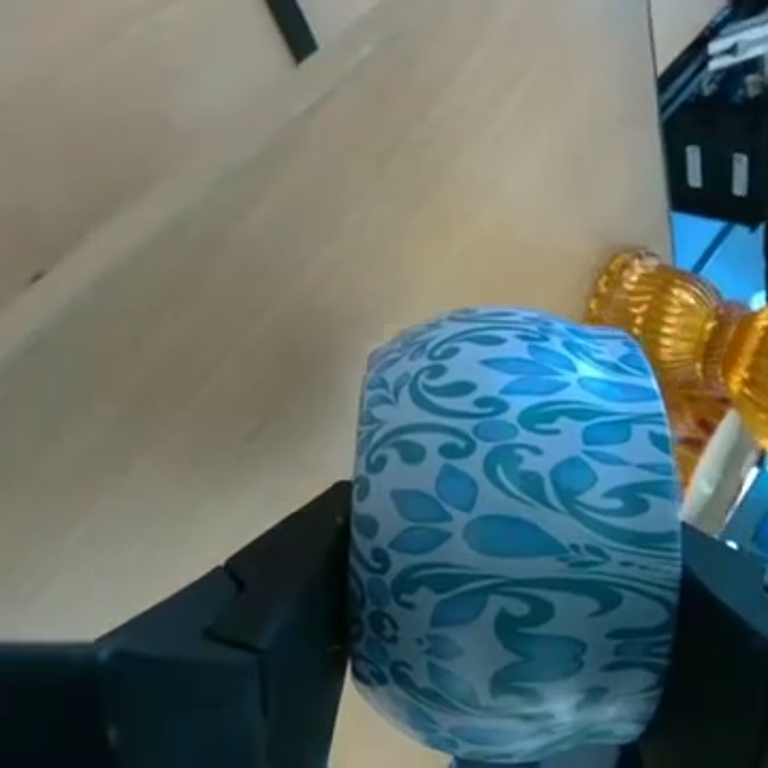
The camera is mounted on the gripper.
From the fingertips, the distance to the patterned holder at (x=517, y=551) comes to 3.4 cm.
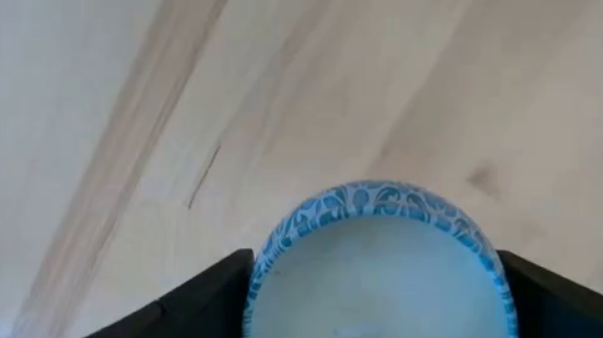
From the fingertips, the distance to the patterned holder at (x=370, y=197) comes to 3.5 cm.
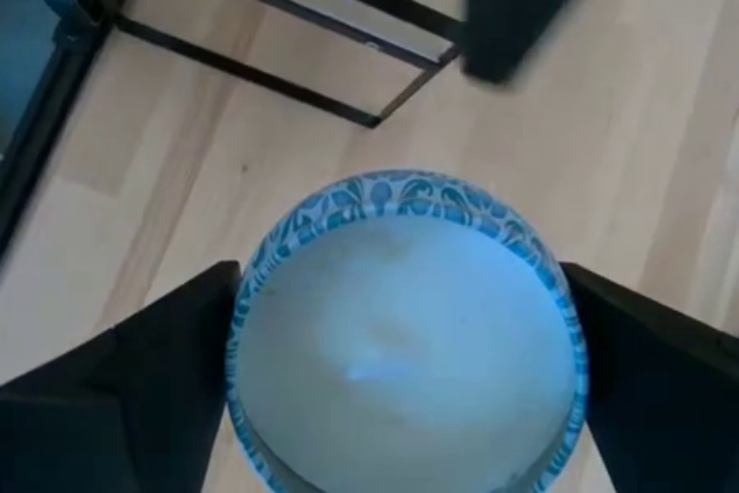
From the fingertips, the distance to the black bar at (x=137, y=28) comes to 35.3 cm.
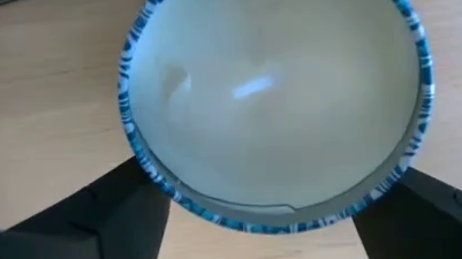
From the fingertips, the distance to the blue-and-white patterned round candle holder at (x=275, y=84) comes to 3.7 cm.
